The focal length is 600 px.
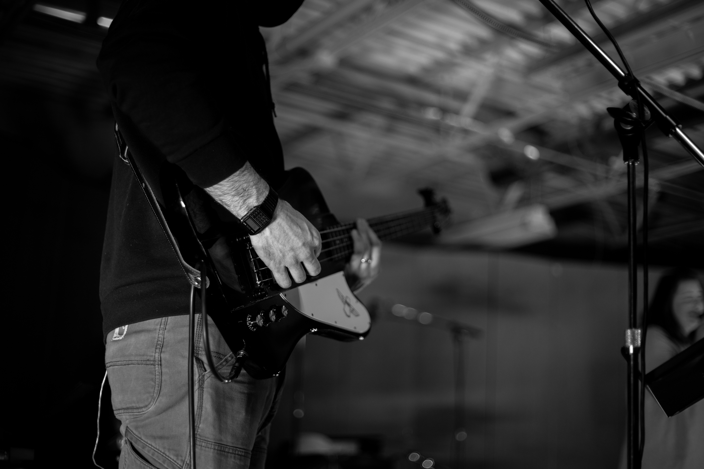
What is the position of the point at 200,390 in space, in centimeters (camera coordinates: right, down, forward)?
(-27, 28, 108)

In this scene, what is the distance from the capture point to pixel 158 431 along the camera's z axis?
1.06m

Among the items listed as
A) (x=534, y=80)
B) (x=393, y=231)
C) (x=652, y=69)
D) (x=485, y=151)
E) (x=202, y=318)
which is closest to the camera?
(x=202, y=318)

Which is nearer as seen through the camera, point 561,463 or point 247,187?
point 247,187

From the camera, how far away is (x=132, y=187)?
1.17 meters

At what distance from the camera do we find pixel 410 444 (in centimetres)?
751

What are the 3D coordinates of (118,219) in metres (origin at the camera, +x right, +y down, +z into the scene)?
(-0.47, -0.03, 1.20)

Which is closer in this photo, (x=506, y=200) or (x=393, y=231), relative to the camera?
(x=393, y=231)

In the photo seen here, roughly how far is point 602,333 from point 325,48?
6.66 m

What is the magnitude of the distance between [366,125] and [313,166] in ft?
4.66

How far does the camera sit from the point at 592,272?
9.03 m

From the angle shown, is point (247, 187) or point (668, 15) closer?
point (247, 187)

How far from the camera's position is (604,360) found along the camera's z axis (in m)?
8.95

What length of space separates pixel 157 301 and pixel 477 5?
390 centimetres

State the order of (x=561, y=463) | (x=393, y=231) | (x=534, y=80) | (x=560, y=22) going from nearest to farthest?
(x=560, y=22)
(x=393, y=231)
(x=534, y=80)
(x=561, y=463)

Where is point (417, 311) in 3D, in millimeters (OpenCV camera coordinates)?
(874, 1021, 7926)

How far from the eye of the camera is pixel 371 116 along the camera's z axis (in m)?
6.04

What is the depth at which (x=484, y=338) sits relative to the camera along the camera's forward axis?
8.53 metres

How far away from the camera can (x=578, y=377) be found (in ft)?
28.9

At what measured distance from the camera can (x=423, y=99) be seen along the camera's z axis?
571 centimetres

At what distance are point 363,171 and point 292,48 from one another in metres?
2.48

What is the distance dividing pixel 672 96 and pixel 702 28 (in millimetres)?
1126

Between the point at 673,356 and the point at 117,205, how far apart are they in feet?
4.35
